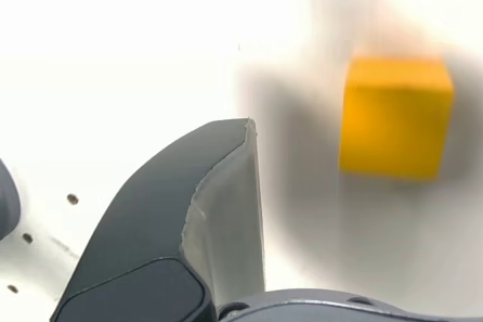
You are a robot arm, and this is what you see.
Test: the yellow cube width greater than 0.8 inches? True or false?
Answer:
True.
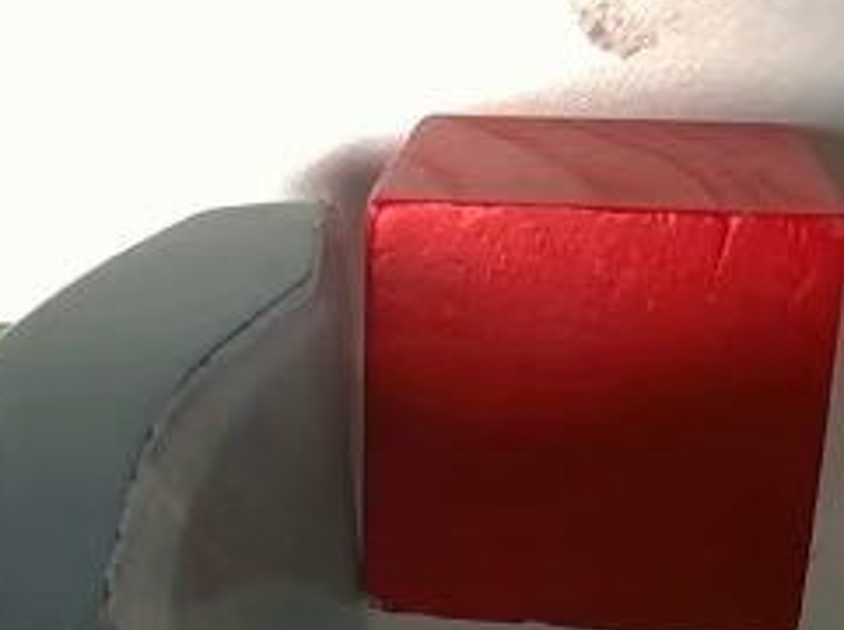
Test: the red cube width greater than 3 inches? True or false?
Answer:
False.
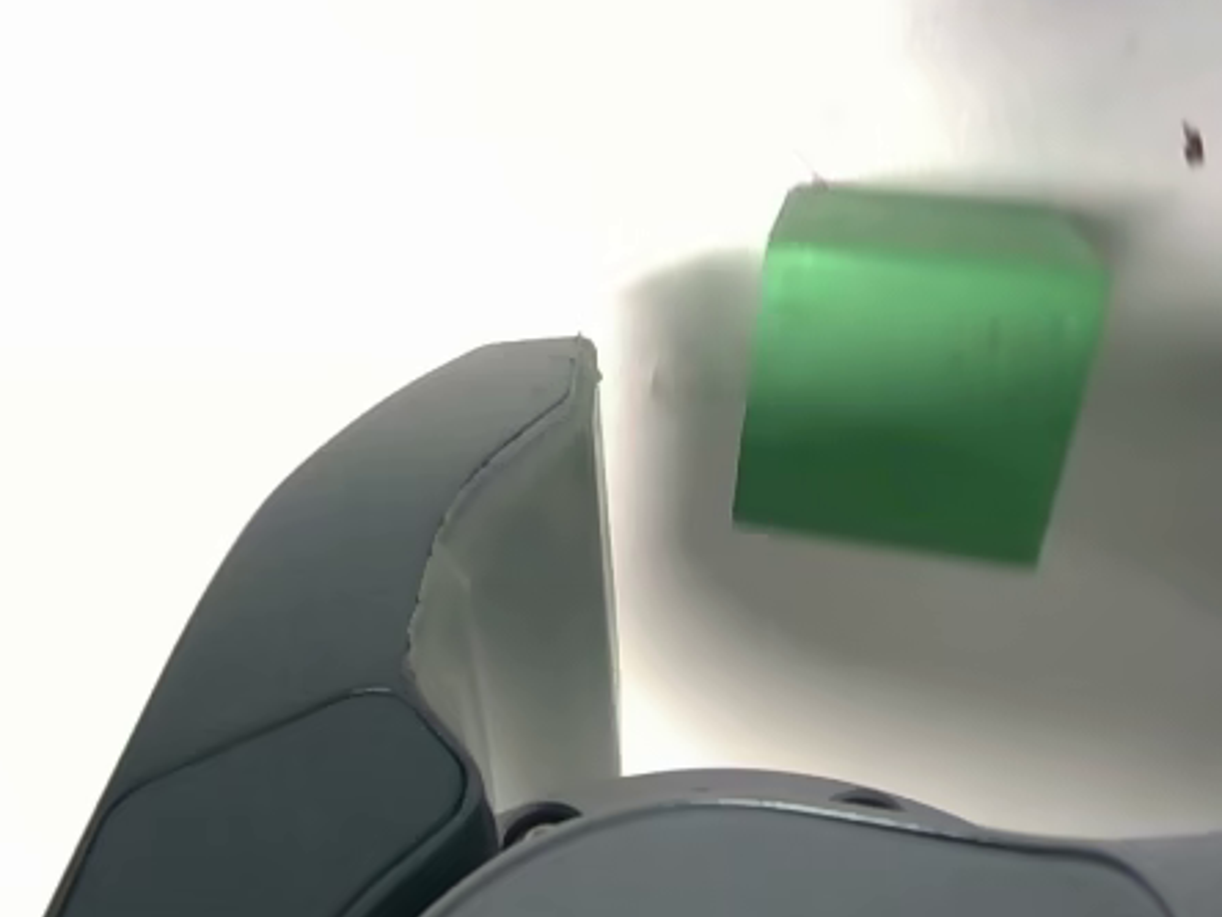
Test: the green cube width greater than 3 inches? True or false?
Answer:
False.
